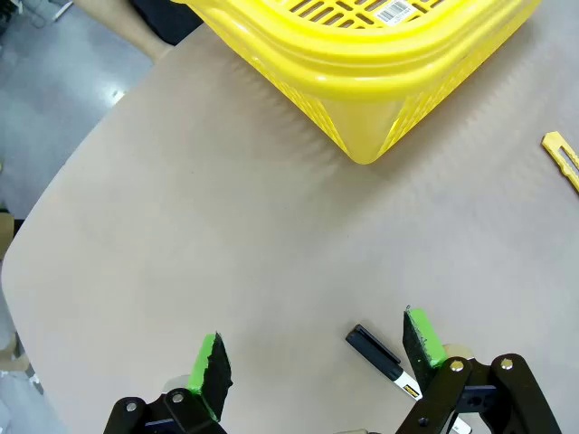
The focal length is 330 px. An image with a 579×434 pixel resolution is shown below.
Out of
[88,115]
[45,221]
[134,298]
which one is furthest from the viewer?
[88,115]

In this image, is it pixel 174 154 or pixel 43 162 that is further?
pixel 43 162

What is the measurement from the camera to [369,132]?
0.559ft

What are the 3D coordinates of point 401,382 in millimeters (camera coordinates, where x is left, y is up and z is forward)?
(-86, -122, 217)

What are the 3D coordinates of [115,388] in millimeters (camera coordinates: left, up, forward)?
(174, -169, 269)

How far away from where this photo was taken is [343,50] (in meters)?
0.11

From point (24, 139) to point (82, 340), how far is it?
209.8 cm

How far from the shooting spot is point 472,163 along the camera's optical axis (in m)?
0.23

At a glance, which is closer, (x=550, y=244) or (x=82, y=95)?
(x=550, y=244)

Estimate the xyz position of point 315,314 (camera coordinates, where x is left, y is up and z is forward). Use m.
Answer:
(-0.021, -0.071, 0.242)

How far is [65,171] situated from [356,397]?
1.247 ft

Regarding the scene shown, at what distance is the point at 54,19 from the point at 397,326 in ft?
9.96

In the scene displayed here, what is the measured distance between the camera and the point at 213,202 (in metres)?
0.27

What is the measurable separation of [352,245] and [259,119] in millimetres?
132

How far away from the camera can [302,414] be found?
0.763 ft

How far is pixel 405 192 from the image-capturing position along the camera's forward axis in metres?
0.24

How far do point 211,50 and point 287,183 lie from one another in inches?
6.54

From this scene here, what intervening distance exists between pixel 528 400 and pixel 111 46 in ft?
6.94

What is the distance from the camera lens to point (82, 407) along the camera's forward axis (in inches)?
10.85

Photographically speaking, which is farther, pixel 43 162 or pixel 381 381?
pixel 43 162

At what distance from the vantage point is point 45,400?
127.9cm

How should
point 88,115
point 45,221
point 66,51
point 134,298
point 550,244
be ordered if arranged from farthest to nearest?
point 66,51 > point 88,115 > point 45,221 > point 134,298 > point 550,244

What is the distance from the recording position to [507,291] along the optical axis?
8.40 inches
